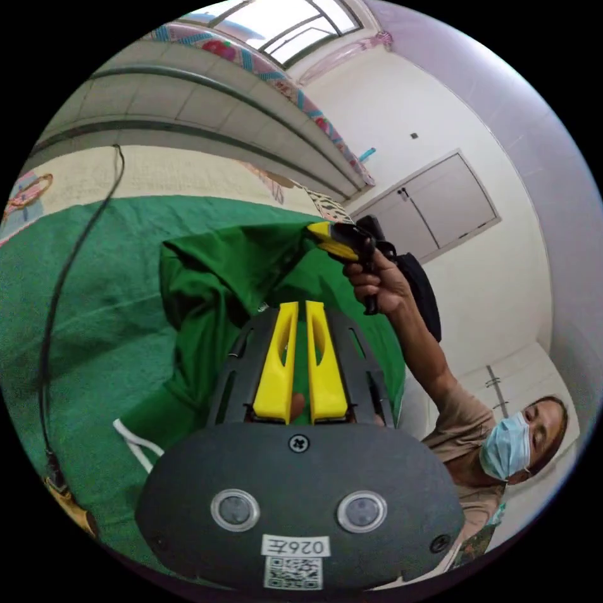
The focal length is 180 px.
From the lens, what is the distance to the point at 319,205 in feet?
3.033

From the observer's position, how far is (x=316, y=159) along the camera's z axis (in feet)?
4.433

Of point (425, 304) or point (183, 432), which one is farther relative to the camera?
point (425, 304)

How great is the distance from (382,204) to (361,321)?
275.9 centimetres

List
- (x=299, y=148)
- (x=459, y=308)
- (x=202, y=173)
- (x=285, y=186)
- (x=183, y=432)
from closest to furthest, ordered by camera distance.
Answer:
(x=183, y=432) < (x=202, y=173) < (x=285, y=186) < (x=299, y=148) < (x=459, y=308)

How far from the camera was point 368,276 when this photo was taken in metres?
0.296

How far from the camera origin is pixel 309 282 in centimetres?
48.5

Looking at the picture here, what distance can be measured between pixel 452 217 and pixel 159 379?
11.289 feet

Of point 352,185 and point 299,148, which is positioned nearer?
point 299,148

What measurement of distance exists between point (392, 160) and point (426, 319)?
110.13 inches

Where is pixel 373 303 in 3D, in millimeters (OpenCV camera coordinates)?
(128, 3, 301)

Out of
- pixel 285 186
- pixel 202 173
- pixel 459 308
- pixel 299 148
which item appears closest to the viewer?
pixel 202 173

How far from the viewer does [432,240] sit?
7.537ft

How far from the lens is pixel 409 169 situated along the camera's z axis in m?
2.053

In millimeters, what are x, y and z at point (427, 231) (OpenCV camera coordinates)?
(2006, -1136, 2297)

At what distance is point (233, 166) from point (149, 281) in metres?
0.531

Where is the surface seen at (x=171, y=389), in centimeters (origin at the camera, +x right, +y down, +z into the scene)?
(-14.8, 9.8, 15.4)

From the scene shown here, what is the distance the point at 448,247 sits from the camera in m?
2.185

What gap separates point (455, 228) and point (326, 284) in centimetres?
298.6

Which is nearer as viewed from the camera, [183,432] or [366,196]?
[183,432]

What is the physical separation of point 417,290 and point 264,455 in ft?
3.664

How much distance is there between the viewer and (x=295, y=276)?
44.7 cm

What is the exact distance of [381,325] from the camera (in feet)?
2.548
